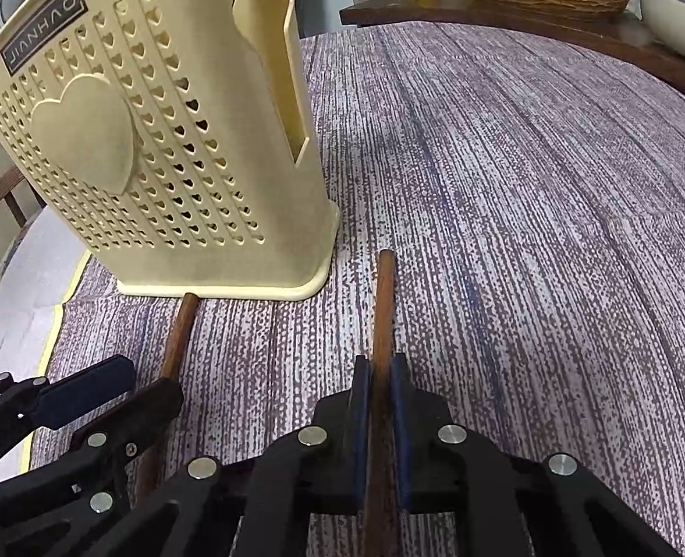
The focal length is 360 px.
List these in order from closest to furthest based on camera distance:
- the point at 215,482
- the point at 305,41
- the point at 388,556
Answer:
the point at 215,482
the point at 388,556
the point at 305,41

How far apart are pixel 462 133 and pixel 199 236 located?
0.176 m

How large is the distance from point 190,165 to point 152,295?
0.100 metres

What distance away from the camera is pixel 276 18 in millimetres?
97

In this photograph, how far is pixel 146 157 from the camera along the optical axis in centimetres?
10.1

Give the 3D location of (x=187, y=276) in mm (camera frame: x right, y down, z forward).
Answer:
(-74, -1, 159)

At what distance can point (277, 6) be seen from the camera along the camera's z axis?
0.094m

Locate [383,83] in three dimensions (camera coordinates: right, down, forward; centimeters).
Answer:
(3.3, -17.0, 27.9)

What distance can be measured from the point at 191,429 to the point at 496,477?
117 millimetres

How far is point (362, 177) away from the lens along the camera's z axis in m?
0.200

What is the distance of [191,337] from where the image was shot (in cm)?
15.6

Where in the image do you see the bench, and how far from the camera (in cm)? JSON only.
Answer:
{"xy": [582, 201], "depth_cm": 15.9}

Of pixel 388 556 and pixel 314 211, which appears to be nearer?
pixel 388 556

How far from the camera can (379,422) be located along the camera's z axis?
0.117m

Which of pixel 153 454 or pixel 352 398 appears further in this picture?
pixel 153 454

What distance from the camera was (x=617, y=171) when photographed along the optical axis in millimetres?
168

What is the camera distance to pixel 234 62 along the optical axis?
0.257ft

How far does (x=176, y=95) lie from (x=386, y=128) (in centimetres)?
17.5
